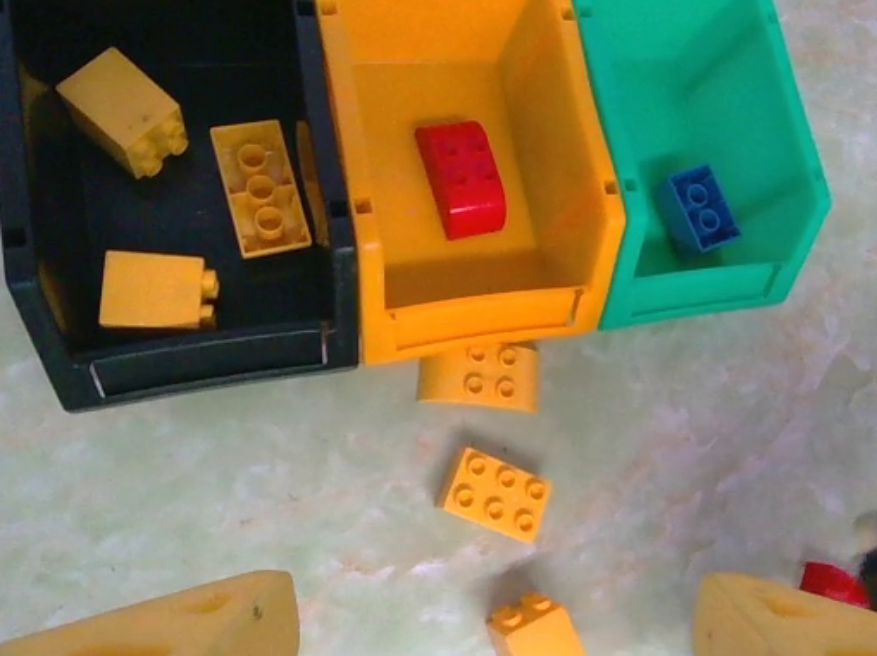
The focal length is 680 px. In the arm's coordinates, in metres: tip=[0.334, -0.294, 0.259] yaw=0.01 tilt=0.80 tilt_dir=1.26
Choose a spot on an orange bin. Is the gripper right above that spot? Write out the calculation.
Orange bin: pixel (440, 35)
Going straight down, the gripper lands at: (338, 530)
Offset right in the image ≈ 0.033 m
Offset up in the image ≈ 0.254 m
Image right, in the arm's axes = (cos(yaw), sin(yaw)) = (cos(0.01), sin(0.01)) = (1.000, 0.010)
Image up, in the arm's axes = (-sin(yaw), cos(yaw)) = (-0.010, 1.000)
Move = offset right × image right + offset up × image up = 0.033 × (1.000, 0.010) + 0.254 × (-0.010, 1.000) = (0.030, 0.254) m
Target = tip + move = (0.334, -0.294) + (0.030, 0.254) = (0.364, -0.040) m
Distance to move = √(0.030² + 0.254²) = 0.256 m
Lined up (within 0.02 m)? 0.256 ≥ 0.02, so no
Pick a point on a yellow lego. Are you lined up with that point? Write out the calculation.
Yellow lego: pixel (114, 102)
Going straight down, the gripper lands at: (338, 530)
Offset right in the image ≈ -0.112 m
Offset up in the image ≈ 0.181 m
Image right, in the arm's axes = (cos(yaw), sin(yaw)) = (cos(0.01), sin(0.01)) = (1.000, 0.010)
Image up, in the arm's axes = (-sin(yaw), cos(yaw)) = (-0.010, 1.000)
Move = offset right × image right + offset up × image up = -0.112 × (1.000, 0.010) + 0.181 × (-0.010, 1.000) = (-0.114, 0.180) m
Target = tip + move = (0.334, -0.294) + (-0.114, 0.180) = (0.220, -0.114) m
Distance to move = √((-0.114)² + 0.180²) = 0.213 m
Lined up (within 0.02 m)? 0.213 ≥ 0.02, so no
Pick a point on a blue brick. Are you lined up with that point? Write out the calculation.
Blue brick: pixel (691, 205)
Going straight down, the gripper lands at: (338, 530)
Offset right in the image ≈ 0.184 m
Offset up in the image ≈ 0.183 m
Image right, in the arm's axes = (cos(yaw), sin(yaw)) = (cos(0.01), sin(0.01)) = (1.000, 0.010)
Image up, in the arm's axes = (-sin(yaw), cos(yaw)) = (-0.010, 1.000)
Move = offset right × image right + offset up × image up = 0.184 × (1.000, 0.010) + 0.183 × (-0.010, 1.000) = (0.182, 0.185) m
Target = tip + move = (0.334, -0.294) + (0.182, 0.185) = (0.516, -0.109) m
Distance to move = √(0.182² + 0.185²) = 0.260 m
Lined up (within 0.02 m)? 0.260 ≥ 0.02, so no
